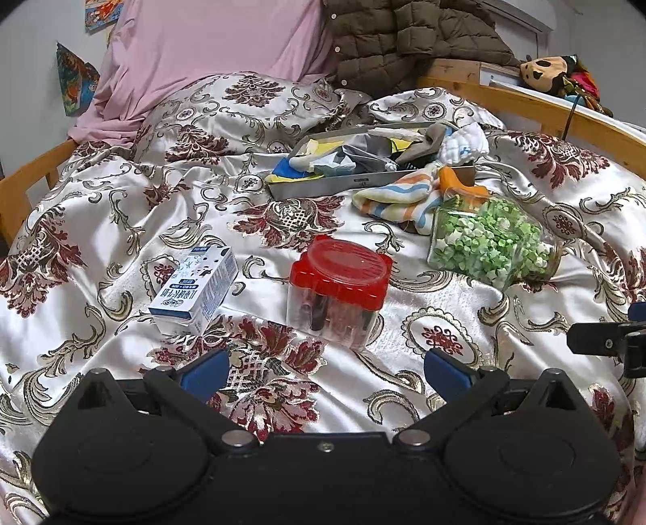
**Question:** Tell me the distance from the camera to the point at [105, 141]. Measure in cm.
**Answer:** 70.0 centimeters

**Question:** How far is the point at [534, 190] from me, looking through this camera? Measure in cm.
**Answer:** 39.7 centimeters

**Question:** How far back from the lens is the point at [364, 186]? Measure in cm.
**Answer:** 48.9 centimeters

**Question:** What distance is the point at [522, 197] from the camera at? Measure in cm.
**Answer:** 41.5 centimeters

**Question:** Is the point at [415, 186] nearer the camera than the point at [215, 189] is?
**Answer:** yes

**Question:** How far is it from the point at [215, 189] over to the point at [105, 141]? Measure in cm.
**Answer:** 57.9 centimeters

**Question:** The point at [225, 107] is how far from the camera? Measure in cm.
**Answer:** 68.7 centimeters

